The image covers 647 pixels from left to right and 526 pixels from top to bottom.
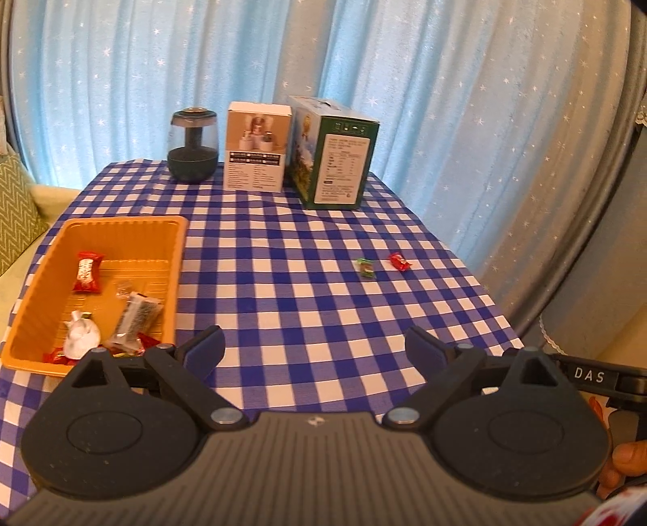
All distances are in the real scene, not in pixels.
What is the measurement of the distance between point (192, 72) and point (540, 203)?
1.362 metres

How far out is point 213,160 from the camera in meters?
0.653

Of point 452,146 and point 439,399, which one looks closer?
point 439,399

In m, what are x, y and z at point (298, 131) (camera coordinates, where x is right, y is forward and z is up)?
(-0.039, 0.645, 0.281)

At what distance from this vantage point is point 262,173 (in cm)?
64.4

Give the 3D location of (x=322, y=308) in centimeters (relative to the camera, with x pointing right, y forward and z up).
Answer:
(1.0, 42.2, -7.4)

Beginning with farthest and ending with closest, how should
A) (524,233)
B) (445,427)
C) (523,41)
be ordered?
(524,233)
(523,41)
(445,427)

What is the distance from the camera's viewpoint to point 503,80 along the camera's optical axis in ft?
2.265

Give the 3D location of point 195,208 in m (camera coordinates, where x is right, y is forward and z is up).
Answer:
(-0.240, 0.568, 0.094)

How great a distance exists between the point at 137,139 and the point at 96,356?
107.9 centimetres

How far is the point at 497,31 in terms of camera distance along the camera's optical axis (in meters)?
0.592

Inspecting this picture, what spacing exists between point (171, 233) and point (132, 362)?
1.251ft

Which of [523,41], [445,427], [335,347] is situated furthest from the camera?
[523,41]

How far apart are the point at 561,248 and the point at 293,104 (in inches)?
47.47

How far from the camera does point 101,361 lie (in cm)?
7.4

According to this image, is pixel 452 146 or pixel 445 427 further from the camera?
pixel 452 146

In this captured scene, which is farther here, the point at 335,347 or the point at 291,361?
the point at 335,347

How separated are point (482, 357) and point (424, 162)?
0.953 m

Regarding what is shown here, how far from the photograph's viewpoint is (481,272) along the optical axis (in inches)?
49.36

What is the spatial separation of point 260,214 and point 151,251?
0.759ft

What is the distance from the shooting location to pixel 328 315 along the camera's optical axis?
0.413 metres

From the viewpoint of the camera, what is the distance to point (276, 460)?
46mm

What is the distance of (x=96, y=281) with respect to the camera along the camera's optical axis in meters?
0.347
